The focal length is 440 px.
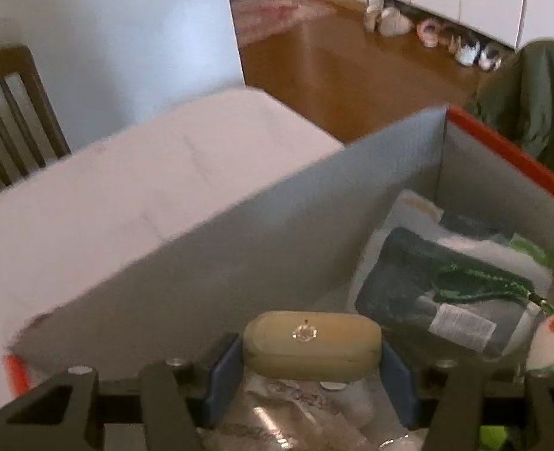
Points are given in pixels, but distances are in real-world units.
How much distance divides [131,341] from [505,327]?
7.11 inches

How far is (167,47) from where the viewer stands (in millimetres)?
1071

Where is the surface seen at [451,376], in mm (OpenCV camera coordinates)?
(38, 34, 86)

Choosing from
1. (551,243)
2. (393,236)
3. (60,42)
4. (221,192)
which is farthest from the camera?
(60,42)

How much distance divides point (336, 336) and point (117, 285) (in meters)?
0.103

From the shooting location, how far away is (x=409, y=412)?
8.9 cm

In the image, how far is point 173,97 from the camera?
1.167m

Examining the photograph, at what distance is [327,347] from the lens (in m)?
0.119

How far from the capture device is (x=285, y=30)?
228.7 cm

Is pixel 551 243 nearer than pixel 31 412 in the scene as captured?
No

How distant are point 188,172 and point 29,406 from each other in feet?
1.042

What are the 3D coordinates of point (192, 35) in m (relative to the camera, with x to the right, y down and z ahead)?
(-0.239, -0.512, 1.082)

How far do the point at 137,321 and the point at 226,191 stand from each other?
179mm

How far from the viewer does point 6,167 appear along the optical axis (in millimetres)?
874

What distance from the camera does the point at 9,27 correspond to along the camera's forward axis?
2.650ft

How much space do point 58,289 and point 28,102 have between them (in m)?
0.766

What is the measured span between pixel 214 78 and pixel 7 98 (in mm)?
596

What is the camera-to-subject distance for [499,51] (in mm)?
1703

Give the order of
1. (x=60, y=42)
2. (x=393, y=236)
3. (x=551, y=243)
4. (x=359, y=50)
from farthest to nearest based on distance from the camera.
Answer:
(x=359, y=50)
(x=60, y=42)
(x=393, y=236)
(x=551, y=243)

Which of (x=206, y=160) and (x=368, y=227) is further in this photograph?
(x=206, y=160)

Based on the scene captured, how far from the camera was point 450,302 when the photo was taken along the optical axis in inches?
7.93

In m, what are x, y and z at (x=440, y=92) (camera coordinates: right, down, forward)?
(0.691, -0.574, 1.697)

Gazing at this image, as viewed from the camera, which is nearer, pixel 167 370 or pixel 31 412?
pixel 31 412
